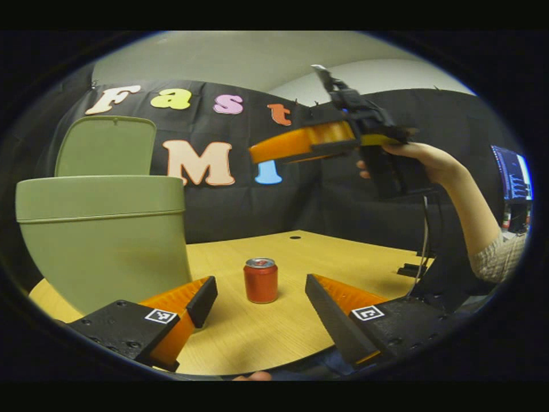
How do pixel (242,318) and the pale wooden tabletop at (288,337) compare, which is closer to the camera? the pale wooden tabletop at (288,337)
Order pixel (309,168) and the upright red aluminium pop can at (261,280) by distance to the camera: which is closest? the upright red aluminium pop can at (261,280)
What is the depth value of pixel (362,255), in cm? 61.5 cm
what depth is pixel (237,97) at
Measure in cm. 95.5 cm
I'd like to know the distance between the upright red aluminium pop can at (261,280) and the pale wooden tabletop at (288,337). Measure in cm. 13.4 cm
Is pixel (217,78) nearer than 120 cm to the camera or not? nope
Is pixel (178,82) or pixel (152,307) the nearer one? pixel (152,307)
